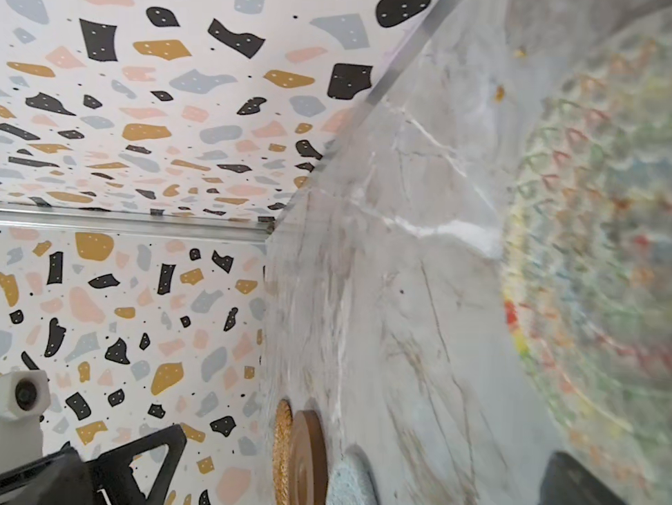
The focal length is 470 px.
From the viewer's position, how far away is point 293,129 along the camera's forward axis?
0.468 m

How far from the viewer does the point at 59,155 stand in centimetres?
54.9

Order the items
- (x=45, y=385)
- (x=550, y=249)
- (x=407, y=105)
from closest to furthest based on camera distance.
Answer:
(x=550, y=249)
(x=407, y=105)
(x=45, y=385)

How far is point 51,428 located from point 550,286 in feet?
2.828

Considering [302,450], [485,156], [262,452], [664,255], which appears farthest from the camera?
[262,452]

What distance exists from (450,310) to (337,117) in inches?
10.97

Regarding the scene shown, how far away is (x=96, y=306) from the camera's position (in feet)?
2.634

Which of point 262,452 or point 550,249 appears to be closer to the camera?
point 550,249

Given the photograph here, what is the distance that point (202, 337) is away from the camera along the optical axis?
2.772 feet

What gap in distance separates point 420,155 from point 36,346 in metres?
0.786

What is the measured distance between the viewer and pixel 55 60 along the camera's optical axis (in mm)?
352

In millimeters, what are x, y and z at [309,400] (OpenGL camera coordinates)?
(-27, -127, -445)

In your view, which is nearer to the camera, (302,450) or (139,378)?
(302,450)

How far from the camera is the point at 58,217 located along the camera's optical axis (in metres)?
0.775

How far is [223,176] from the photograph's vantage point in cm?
61.4

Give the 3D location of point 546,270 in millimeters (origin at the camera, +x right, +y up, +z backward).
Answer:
(62, -5, -143)

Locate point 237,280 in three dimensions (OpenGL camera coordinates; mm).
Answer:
(-187, -46, -872)

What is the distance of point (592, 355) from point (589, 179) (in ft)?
0.143

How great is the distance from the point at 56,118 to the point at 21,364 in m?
0.492

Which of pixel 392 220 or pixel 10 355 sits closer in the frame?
pixel 392 220

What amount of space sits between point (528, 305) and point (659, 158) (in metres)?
0.055

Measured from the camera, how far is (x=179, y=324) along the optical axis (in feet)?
2.745

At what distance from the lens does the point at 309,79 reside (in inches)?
14.64
